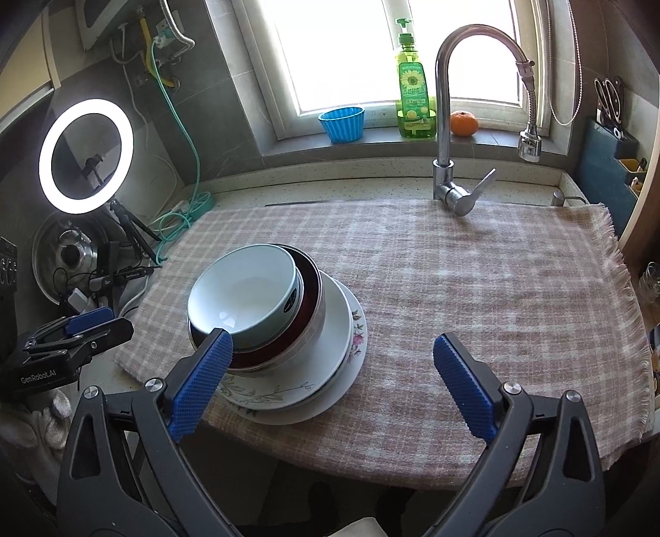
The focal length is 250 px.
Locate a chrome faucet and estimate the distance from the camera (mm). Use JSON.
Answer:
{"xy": [442, 124], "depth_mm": 325}

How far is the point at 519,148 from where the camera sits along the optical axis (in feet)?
1.13

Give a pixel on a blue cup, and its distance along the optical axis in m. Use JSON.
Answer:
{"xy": [342, 124], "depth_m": 0.519}

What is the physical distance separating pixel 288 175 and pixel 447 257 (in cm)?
46.7

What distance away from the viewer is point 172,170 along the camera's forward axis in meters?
0.70

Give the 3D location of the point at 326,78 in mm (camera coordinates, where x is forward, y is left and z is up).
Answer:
(558, 12, 492)

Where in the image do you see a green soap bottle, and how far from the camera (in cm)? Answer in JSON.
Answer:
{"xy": [412, 91], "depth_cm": 42.4}

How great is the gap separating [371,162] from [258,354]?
503 mm

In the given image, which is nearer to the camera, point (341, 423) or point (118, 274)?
point (341, 423)

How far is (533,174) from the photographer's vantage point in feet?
1.43

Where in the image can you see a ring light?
[85,154]

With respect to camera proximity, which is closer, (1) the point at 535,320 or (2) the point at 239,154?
(1) the point at 535,320

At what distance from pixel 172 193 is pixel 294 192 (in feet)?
1.51

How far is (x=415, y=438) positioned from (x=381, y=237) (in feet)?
0.95

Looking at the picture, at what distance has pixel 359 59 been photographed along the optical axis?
499mm

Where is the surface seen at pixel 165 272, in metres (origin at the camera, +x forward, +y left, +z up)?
(0.469, 0.360, -0.023)

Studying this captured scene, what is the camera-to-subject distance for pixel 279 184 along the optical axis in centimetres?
66.6

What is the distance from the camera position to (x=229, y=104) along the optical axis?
51.8 cm

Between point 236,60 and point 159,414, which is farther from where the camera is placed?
point 236,60

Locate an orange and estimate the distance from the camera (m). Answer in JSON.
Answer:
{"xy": [463, 122], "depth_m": 0.450}

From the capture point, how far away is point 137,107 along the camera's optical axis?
498mm

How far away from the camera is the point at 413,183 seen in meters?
0.54
